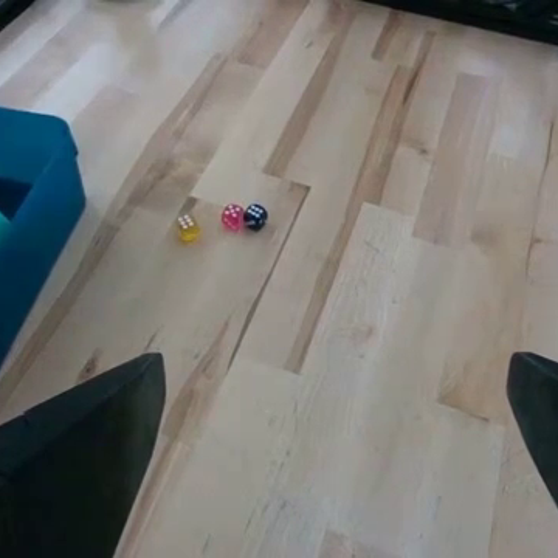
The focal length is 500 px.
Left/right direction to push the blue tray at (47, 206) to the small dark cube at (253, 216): right.
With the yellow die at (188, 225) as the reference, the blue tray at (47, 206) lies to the left in the picture.
